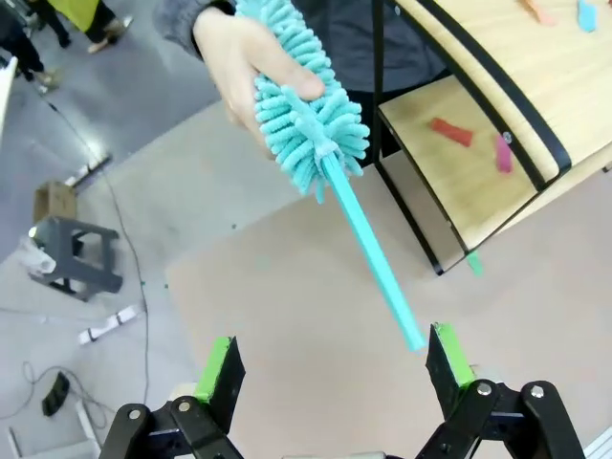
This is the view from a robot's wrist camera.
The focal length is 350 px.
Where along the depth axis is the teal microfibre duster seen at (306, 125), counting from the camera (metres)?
0.239 m.
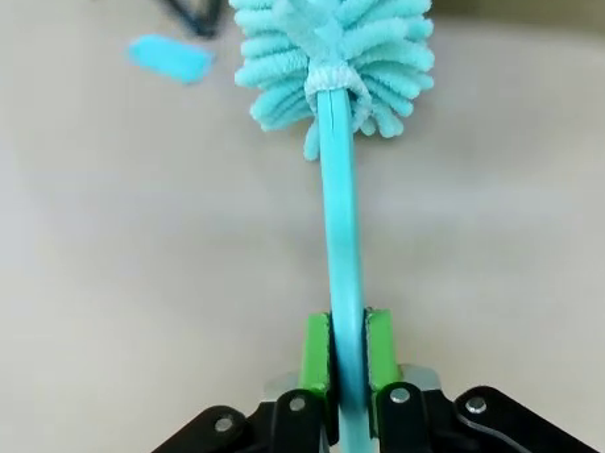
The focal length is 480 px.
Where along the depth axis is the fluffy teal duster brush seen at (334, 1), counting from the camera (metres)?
0.152 m.
